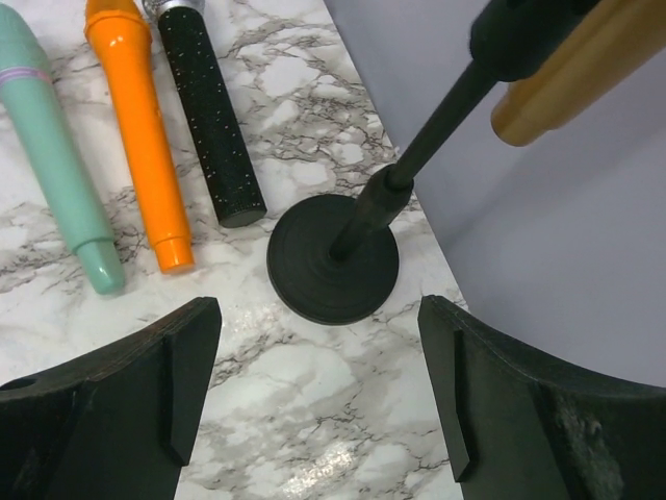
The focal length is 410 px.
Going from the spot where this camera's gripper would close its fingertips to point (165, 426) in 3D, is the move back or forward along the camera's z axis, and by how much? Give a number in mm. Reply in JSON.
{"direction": "back", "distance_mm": 48}

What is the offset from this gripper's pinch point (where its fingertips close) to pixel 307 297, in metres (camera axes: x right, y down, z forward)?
(-0.016, 0.015, 0.169)

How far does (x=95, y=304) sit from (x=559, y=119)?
313 millimetres

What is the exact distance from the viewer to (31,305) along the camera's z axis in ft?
0.946

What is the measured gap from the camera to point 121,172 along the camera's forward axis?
32.7 centimetres

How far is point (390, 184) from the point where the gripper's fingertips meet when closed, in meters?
0.082

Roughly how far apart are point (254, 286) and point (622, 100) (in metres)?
0.268

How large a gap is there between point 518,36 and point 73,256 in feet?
1.048

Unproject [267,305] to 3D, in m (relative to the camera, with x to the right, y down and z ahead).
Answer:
(-0.054, 0.042, 0.324)

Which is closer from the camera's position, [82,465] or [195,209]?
[82,465]

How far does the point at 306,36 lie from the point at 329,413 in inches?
13.81

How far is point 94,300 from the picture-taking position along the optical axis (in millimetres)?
298

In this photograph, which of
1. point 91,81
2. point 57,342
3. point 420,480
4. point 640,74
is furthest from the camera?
point 91,81

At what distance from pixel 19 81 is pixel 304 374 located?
0.987ft

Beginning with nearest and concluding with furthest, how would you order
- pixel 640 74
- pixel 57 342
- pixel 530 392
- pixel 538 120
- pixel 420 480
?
pixel 530 392 → pixel 538 120 → pixel 640 74 → pixel 57 342 → pixel 420 480

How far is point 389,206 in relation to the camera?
21.1cm

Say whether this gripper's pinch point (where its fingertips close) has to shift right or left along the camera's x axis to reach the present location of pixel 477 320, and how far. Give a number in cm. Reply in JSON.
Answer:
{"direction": "right", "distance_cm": 4.5}

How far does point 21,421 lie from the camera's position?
5.6 cm

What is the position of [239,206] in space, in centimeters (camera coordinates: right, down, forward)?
(-7.2, -3.4, 30.8)

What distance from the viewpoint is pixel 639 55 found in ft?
0.437

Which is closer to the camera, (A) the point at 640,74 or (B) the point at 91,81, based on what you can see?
(A) the point at 640,74

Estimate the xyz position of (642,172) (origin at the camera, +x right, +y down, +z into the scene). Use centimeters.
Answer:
(16.6, -4.3, 21.8)

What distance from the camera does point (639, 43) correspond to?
12.8 cm

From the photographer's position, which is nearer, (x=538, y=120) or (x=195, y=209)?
(x=538, y=120)

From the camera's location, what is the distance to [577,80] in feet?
0.485

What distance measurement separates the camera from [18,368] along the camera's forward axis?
0.906 ft

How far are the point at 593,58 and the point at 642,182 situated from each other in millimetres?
118
